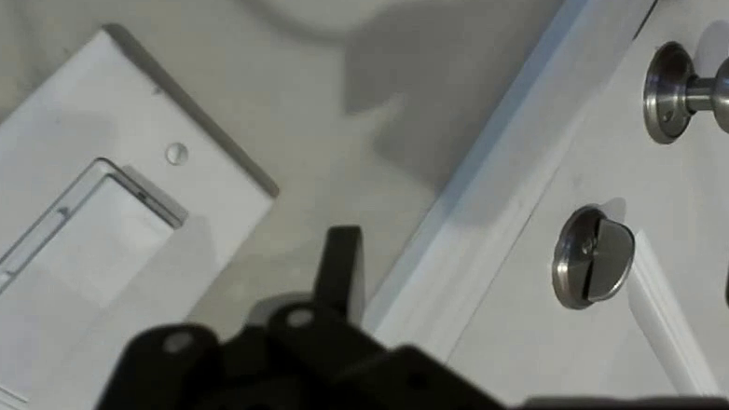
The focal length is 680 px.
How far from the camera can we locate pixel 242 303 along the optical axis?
24.4cm

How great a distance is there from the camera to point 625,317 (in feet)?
1.495

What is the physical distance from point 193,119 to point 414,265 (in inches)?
4.42

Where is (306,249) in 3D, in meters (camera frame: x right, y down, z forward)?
(-0.021, 0.017, 0.260)

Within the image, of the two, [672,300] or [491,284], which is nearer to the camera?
[491,284]

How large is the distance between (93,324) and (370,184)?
0.115 m

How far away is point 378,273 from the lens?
286 mm

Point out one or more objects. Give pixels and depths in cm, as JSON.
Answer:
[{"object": "glossy white rectangular light switch", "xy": [56, 282], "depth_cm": 19.7}, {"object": "round silvery metal deadbolt", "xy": [609, 261], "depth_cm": 39.1}]

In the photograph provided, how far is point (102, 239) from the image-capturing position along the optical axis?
20.4cm

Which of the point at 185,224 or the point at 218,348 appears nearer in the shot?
the point at 218,348

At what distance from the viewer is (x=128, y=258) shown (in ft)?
0.687

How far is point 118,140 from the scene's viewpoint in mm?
205

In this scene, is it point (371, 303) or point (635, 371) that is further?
point (635, 371)

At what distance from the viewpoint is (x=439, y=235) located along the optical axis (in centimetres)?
29.3

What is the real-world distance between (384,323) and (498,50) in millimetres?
139

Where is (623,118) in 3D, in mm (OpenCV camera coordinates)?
(163, -54, 417)

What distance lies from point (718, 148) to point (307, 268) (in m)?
0.409

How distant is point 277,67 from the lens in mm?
242
